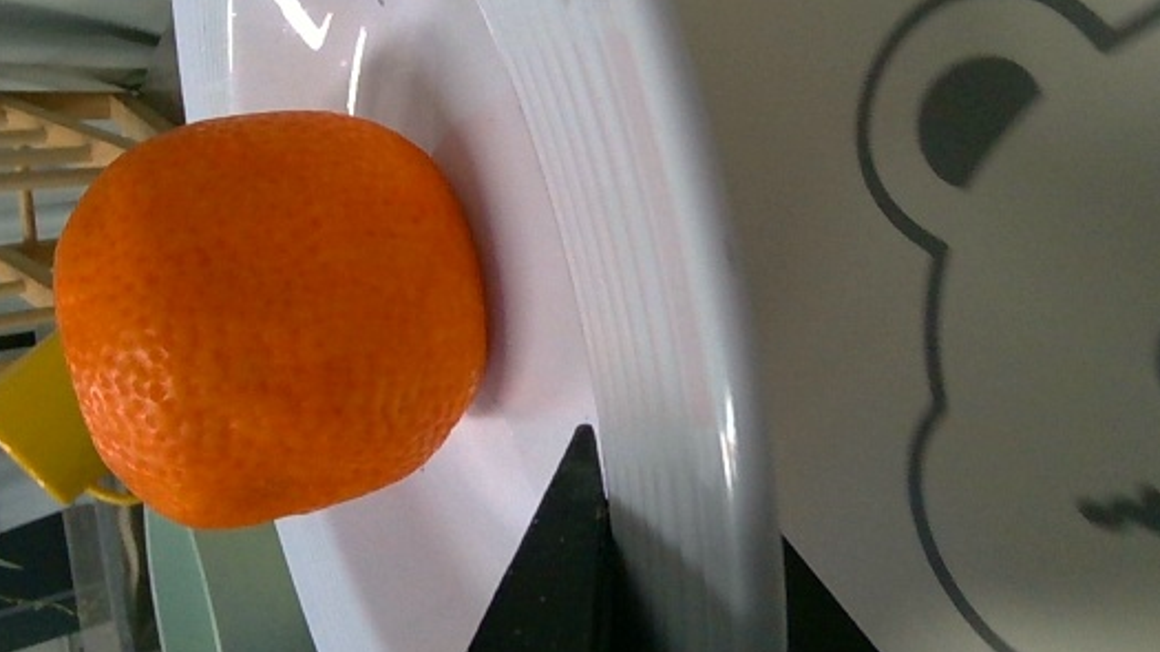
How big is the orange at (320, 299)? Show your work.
Real size ≈ 6.4 cm
Edge pixels: (69, 360), (477, 262)
Size in the image = √((477 - 69)² + (360 - 262)²) = 420 px
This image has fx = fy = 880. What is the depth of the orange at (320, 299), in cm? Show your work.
Depth = focal length × real size / size in the image = 880 × 6.4 / 420 = 13.4 cm
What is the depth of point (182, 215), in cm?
12.6
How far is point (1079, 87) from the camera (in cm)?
9.4
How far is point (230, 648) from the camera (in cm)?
27.5
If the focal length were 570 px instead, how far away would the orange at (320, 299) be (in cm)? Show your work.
Depth = focal length × real size / size in the image = 570 × 6.4 / 420 = 8.7 cm
